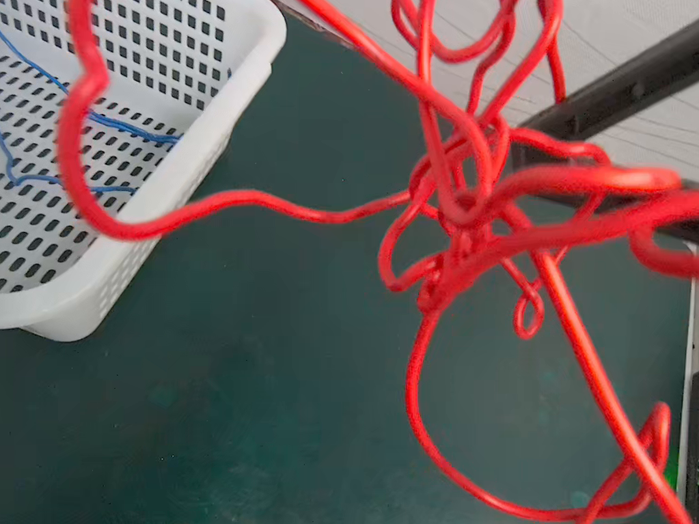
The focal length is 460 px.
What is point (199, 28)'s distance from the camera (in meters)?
0.356

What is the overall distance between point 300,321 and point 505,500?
0.178 meters

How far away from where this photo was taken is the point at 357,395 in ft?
0.999

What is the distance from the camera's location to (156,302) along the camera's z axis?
1.036 ft

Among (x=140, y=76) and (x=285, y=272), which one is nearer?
(x=285, y=272)

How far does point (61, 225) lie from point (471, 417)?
29.9 centimetres

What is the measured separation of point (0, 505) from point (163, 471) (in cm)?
7.3

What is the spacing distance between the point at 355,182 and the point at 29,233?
0.233m

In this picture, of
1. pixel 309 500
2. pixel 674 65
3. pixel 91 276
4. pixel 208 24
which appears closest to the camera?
pixel 674 65

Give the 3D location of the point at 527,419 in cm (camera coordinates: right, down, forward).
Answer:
(13.1, 10.8, 31.5)

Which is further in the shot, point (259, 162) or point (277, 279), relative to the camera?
point (259, 162)

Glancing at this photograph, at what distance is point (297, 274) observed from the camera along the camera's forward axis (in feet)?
1.140

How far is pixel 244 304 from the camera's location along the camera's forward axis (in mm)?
327

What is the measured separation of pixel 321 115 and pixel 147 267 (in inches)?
8.27

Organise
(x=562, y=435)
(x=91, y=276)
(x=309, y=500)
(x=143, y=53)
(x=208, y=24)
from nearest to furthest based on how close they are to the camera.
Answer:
(x=91, y=276)
(x=309, y=500)
(x=562, y=435)
(x=208, y=24)
(x=143, y=53)

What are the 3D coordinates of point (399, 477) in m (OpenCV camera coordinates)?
(0.032, 0.127, 0.280)

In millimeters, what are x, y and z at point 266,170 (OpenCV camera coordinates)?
(-66, -70, 397)

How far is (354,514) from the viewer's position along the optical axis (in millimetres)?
264

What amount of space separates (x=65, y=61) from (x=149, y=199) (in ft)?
0.795

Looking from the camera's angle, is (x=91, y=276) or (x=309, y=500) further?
(x=309, y=500)

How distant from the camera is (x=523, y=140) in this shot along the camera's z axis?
4.55 inches

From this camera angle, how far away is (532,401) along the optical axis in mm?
324

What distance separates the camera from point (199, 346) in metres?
0.304
